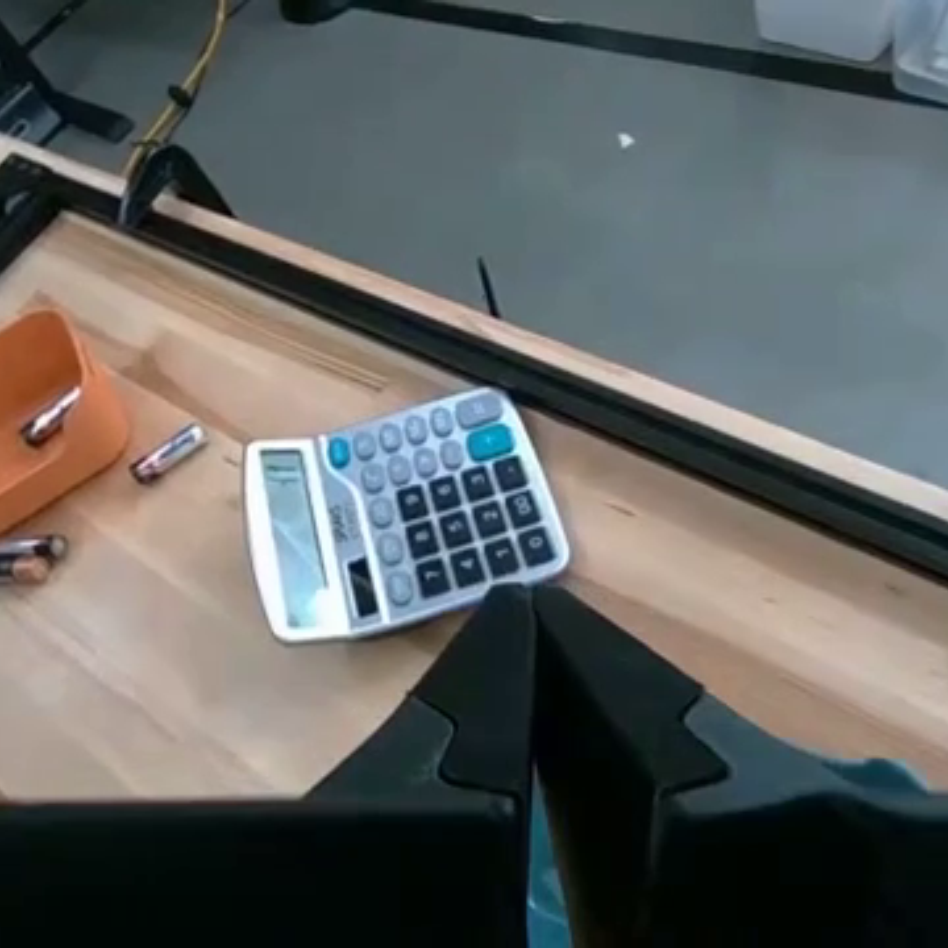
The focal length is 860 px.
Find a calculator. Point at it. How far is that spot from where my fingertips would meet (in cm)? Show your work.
Where the fingertips would meet: pixel (541, 623), depth ≈ 10.9 cm
Calculator: pixel (398, 504), depth ≈ 43.2 cm
Ahead = object depth − fingertip depth = 43.2 − 10.9 = 32.3 cm
Right of the fingertips ≈ -4.0 cm
Down from the fingertips ≈ -0.5 cm
Total distance = √(ahead² + right² + down²) = √(32.3² + (-4.0)² + (-0.5)²) = 32.6 cm
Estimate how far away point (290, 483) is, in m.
0.443
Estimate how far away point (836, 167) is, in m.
1.649
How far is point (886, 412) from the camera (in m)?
1.368
